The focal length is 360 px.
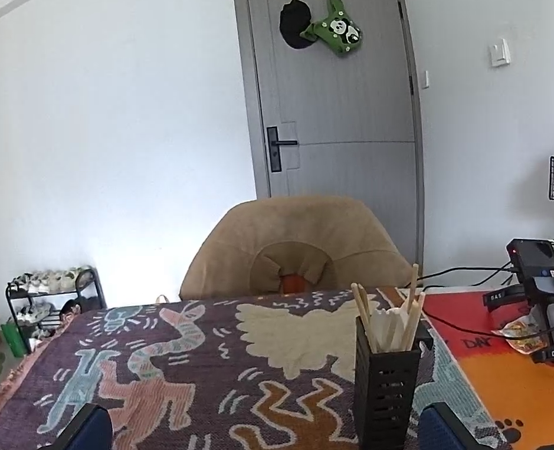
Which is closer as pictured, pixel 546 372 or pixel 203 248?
pixel 546 372

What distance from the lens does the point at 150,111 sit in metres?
1.81

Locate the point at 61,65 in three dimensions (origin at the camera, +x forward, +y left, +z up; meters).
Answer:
(1.732, 1.226, 1.018)

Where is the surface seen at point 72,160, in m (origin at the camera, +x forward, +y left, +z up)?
(1.862, 1.162, 0.428)

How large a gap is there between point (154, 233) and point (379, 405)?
1.84 m

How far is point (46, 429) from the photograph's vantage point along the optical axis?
344 millimetres

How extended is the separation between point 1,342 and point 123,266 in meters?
1.31

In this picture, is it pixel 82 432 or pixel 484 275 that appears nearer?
pixel 82 432

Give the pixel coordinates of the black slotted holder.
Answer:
(389, 390)

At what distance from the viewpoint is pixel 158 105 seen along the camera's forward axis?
1.80m

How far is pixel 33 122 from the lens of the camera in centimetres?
180.6

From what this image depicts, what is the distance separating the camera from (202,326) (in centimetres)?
61.0

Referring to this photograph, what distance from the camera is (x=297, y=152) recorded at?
183.5cm

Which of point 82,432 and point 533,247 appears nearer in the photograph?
point 82,432

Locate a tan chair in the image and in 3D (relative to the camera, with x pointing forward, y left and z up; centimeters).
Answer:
(294, 246), at (88.5, -4.3, -5.1)

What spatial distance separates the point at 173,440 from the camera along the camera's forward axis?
13.26 inches

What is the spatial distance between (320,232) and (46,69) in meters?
1.98

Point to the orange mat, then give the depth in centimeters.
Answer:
(548, 405), 31.7 centimeters

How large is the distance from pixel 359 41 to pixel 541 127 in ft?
3.66

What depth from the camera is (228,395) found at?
1.363 feet
